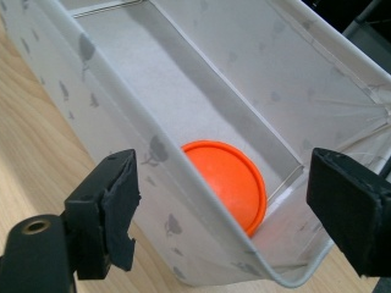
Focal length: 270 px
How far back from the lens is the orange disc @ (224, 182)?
347 mm
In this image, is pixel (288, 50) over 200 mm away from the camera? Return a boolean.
true
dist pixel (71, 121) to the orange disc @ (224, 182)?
208 mm
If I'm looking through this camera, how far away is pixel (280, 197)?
401 mm
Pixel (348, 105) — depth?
346 mm
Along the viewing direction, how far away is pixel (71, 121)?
334 mm
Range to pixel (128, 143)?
209 mm
